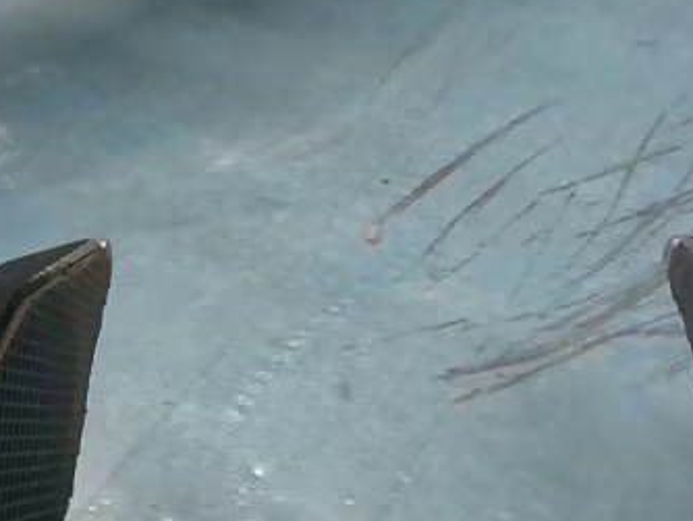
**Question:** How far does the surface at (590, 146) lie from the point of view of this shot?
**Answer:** 18 centimeters.

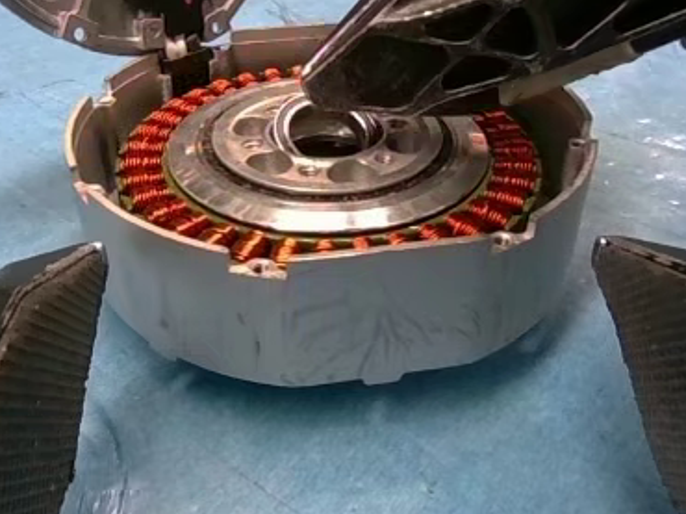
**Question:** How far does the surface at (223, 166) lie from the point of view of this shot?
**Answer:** 13 centimeters.

